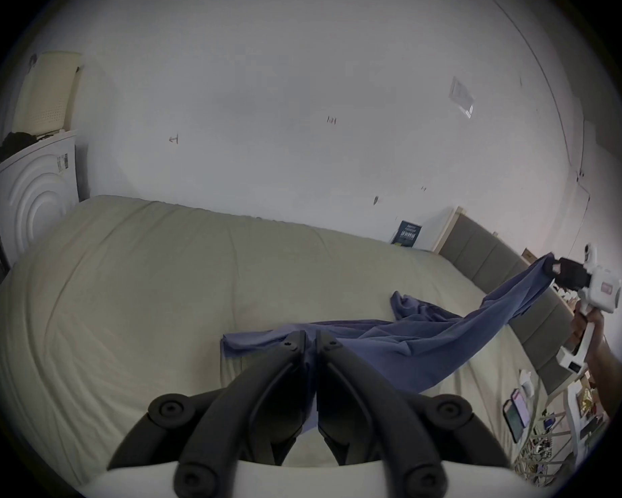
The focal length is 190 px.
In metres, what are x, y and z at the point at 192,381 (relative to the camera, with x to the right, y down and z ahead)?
(-0.184, 0.206, 0.213)

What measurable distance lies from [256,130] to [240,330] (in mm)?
707

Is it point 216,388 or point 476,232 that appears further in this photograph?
point 476,232

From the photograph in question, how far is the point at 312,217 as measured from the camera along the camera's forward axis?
896 millimetres

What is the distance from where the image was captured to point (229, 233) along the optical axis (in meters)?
0.603

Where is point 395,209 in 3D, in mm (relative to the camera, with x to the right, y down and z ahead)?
(456, -213, 956)

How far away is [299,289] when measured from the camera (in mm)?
474

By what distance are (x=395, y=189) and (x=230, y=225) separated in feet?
2.609

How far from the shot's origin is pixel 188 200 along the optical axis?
73.7 centimetres

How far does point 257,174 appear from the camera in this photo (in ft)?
2.449

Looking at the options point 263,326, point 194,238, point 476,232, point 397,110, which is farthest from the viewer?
point 476,232

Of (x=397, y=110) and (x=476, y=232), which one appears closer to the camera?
(x=397, y=110)

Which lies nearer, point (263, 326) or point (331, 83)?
point (263, 326)

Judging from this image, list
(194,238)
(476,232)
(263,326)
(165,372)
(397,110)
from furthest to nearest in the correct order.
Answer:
(476,232) → (397,110) → (194,238) → (263,326) → (165,372)

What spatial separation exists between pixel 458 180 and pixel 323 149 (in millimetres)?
882

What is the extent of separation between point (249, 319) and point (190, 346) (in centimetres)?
13.0

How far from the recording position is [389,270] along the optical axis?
2.284 ft

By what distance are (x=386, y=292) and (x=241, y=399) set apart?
589 millimetres

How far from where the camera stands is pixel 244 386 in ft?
0.183

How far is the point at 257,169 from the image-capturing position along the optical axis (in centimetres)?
73.5

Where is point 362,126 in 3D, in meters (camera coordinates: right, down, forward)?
(0.221, -0.530, 0.700)

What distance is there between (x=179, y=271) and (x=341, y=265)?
0.486 meters

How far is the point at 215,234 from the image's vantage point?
0.571 metres
